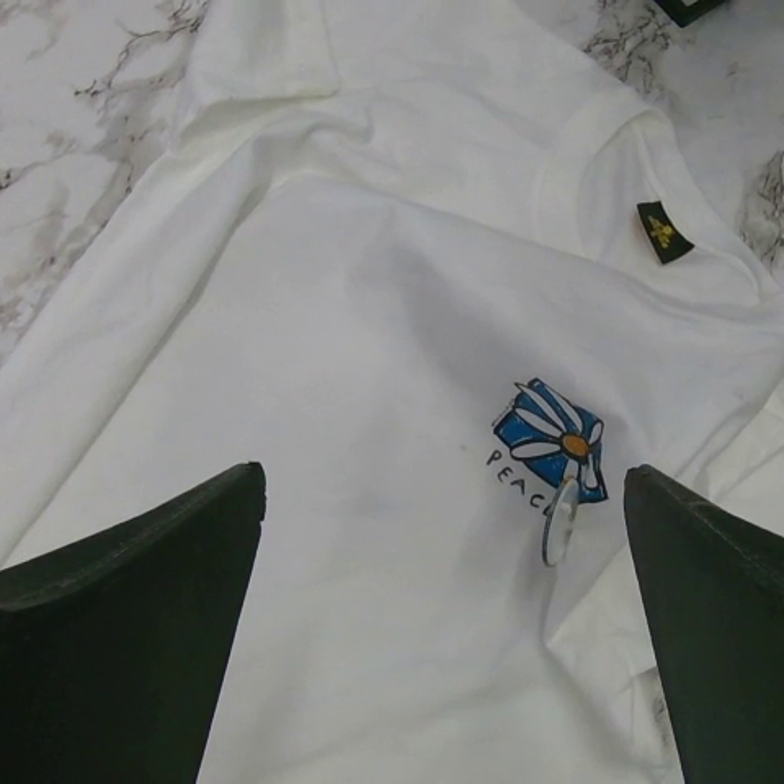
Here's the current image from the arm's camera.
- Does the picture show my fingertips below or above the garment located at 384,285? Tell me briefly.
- The fingertips appear below the garment located at 384,285 in the picture.
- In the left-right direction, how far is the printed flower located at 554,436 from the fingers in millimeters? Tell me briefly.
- Just about 50 mm right.
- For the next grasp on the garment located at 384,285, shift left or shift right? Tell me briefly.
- The answer is left.
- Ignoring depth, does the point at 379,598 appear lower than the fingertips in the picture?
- Yes.
